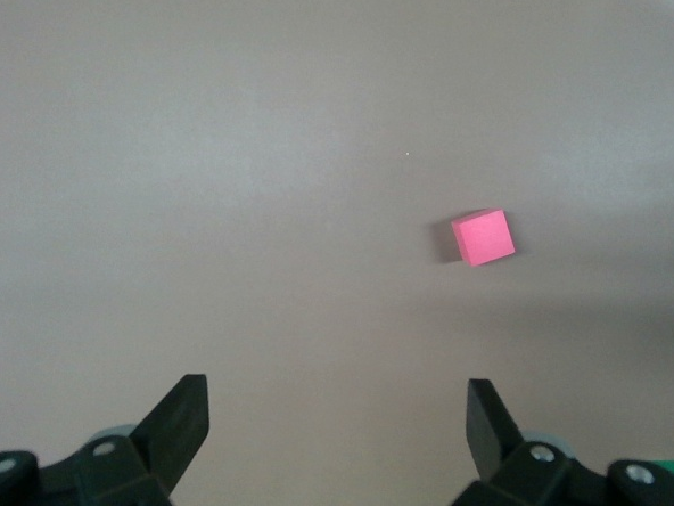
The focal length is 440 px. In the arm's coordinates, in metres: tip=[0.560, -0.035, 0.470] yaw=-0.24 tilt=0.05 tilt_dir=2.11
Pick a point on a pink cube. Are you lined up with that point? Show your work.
Pink cube: pixel (484, 237)
Spot straight below the gripper: (371, 264)
Error right in the picture ≈ 0.149 m
Error up in the picture ≈ 0.039 m
Picture right, in the arm's axes = (cos(yaw), sin(yaw)) = (cos(-0.24), sin(-0.24)) = (0.971, -0.238)
Picture up, in the arm's axes = (-sin(yaw), cos(yaw)) = (0.238, 0.971)
Move = error right * picture right + error up * picture up = 0.149 * (0.971, -0.238) + 0.039 * (0.238, 0.971) = (0.154, 0.002) m
Goal = tip + move = (0.560, -0.035) + (0.154, 0.002) = (0.714, -0.033) m
Distance to move = sqrt(0.154^2 + 0.002^2) = 0.154 m
Lined up (within 0.02 m)? 0.154 >= 0.02, so no
